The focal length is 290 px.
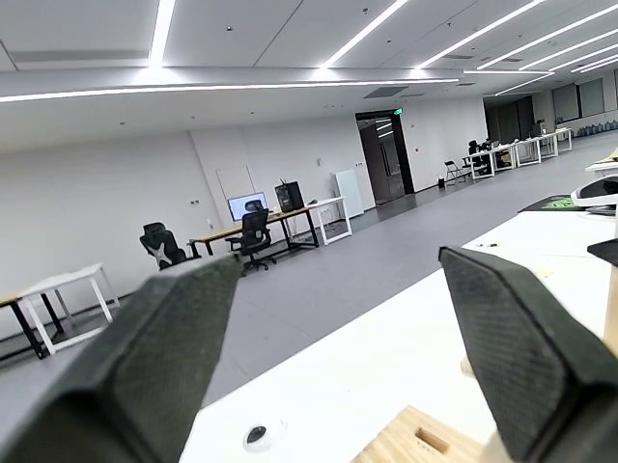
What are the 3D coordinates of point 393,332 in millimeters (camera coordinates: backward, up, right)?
(-554, -163, 136)

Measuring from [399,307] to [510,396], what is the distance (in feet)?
1.955

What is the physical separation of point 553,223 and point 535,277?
1013mm

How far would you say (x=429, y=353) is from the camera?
0.475 m

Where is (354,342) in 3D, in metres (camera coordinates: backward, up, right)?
(-0.548, -0.181, 0.063)

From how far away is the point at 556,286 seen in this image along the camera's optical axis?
545mm

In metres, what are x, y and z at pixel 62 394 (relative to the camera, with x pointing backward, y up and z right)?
(-0.046, -0.024, -0.041)

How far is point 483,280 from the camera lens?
73mm

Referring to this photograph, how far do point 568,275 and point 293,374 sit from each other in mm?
557

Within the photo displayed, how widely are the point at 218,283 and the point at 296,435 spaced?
0.375 metres

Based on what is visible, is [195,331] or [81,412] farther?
[195,331]

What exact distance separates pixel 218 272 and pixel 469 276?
69 millimetres

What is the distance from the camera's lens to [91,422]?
0.048 m

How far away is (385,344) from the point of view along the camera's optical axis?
1.715 ft

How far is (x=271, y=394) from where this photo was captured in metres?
0.461

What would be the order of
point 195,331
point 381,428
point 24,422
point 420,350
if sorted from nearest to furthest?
point 24,422 → point 195,331 → point 381,428 → point 420,350

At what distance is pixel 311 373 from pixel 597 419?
0.485 m

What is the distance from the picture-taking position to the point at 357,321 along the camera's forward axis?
2.020 feet

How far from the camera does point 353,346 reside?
53.6 cm

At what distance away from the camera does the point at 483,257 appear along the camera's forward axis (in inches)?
3.04

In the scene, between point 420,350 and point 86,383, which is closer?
point 86,383

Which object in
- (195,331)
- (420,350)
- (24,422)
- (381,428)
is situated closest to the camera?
(24,422)
